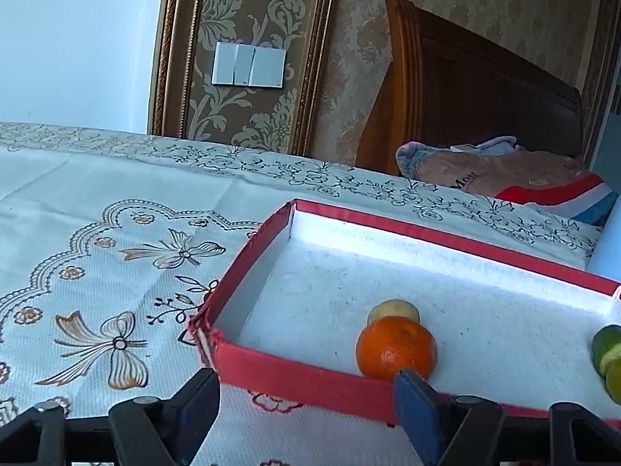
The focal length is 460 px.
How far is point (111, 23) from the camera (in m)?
0.71
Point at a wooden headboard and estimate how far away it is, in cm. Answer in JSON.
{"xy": [451, 85], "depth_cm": 127.4}
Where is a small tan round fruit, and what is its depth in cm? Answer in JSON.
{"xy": [394, 306], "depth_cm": 26.6}
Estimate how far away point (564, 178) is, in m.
1.47
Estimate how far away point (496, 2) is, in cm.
141.7
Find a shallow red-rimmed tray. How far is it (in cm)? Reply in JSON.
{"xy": [512, 320], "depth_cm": 32.1}
